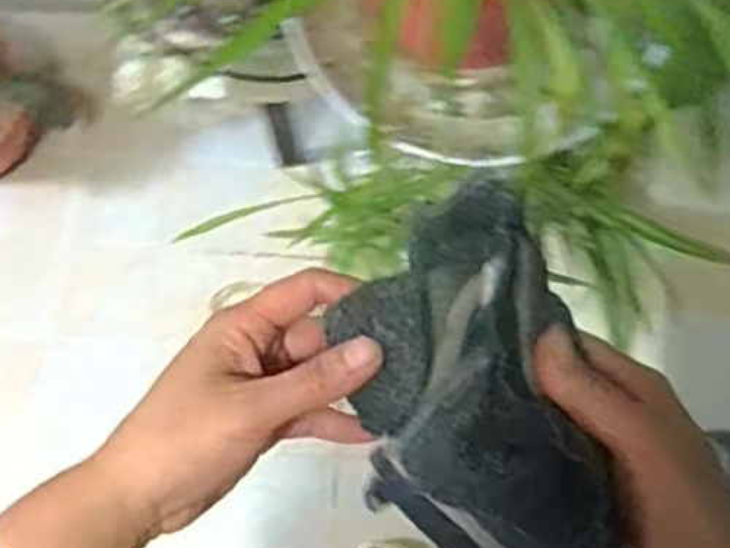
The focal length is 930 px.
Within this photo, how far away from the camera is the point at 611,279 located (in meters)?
0.878

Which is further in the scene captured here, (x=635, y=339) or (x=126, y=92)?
(x=126, y=92)

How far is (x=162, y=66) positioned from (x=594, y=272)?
0.583 meters

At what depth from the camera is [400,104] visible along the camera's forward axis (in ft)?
2.393

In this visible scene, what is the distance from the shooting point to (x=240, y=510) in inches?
57.31

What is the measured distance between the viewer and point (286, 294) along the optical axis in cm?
41.4

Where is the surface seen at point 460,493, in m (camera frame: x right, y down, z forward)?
(0.038, 0.086, 0.367)

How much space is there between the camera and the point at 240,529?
4.770 feet

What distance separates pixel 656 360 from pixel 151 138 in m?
0.985

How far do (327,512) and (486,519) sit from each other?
110.4 centimetres

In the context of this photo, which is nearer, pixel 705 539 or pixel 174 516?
pixel 705 539

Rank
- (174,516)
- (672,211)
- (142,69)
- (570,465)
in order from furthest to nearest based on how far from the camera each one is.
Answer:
(142,69) → (672,211) → (174,516) → (570,465)

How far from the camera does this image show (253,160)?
148.9 centimetres

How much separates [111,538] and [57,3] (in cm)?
134.8

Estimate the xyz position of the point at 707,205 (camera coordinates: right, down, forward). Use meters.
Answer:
(0.298, -0.060, 0.791)

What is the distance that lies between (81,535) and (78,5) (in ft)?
4.339

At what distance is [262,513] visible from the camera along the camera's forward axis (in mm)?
1453

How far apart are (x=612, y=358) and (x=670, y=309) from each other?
1.619 ft

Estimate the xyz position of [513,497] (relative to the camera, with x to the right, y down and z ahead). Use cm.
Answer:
(5.7, 8.6, 35.8)

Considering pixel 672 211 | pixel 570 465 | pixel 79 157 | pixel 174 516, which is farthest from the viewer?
pixel 79 157

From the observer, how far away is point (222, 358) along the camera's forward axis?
0.391 metres

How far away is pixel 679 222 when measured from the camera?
0.806 metres

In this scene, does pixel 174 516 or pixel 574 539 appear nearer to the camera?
pixel 574 539
